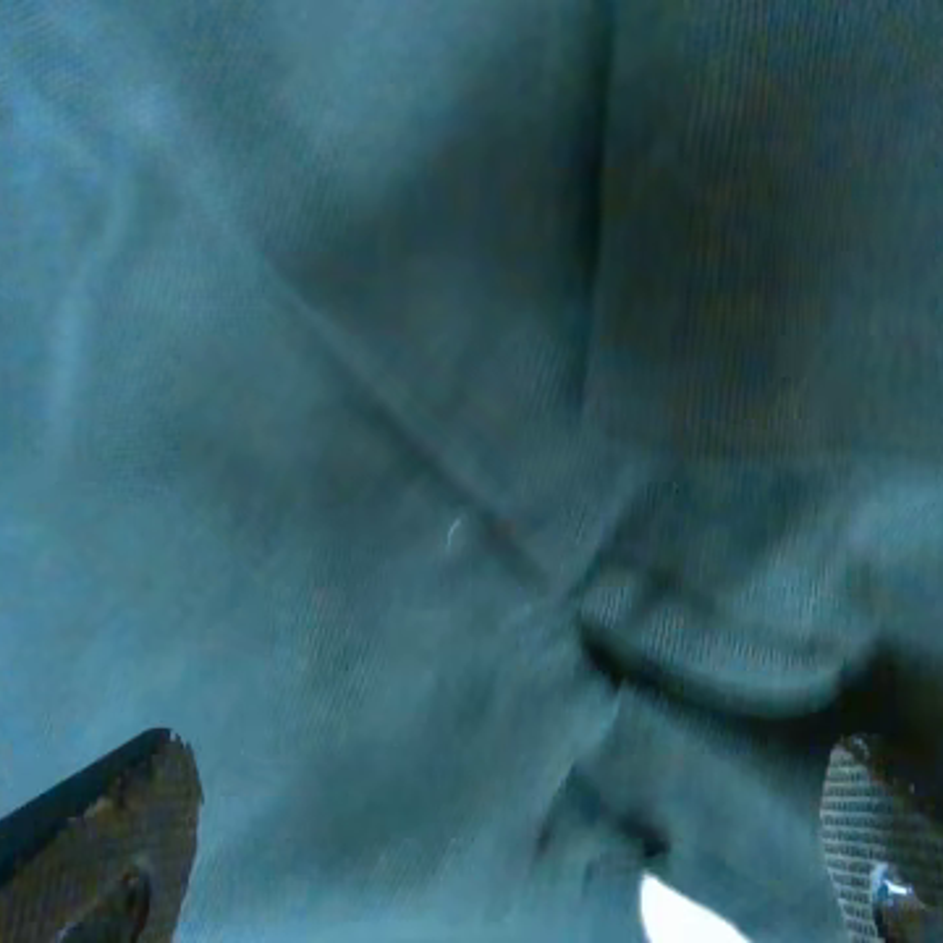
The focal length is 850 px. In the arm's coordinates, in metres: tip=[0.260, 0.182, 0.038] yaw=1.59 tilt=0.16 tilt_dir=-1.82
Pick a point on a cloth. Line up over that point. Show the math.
Cloth: pixel (512, 404)
Going straight down, the gripper lands at: (551, 584)
Error right in the image ≈ -0.006 m
Error up in the image ≈ 0.029 m
Image right, in the arm's axes = (cos(yaw), sin(yaw)) = (cos(1.59), sin(1.59)) = (-0.019, 1.000)
Image up, in the arm's axes = (-sin(yaw), cos(yaw)) = (-1.000, -0.019)
Move = error right × image right + error up × image up = -0.006 × (-0.019, 1.000) + 0.029 × (-1.000, -0.019) = (-0.029, -0.007) m
Target = tip + move = (0.260, 0.182) + (-0.029, -0.007) = (0.231, 0.175) m
Distance to move = √((-0.029)² + (-0.007)²) = 0.030 m
Lined up before the move (within 0.02 m)? 0.030 ≥ 0.02, so no
